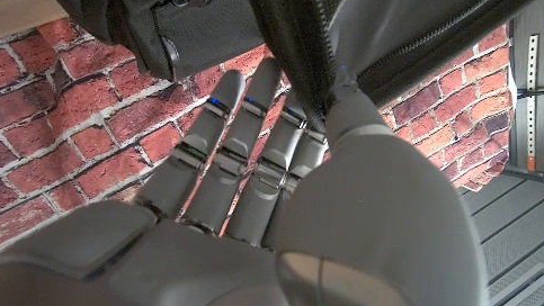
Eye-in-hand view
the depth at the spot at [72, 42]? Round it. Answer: 0.52 metres
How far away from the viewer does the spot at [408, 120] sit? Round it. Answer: 0.82 metres
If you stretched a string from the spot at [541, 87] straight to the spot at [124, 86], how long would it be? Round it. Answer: 2.28 metres
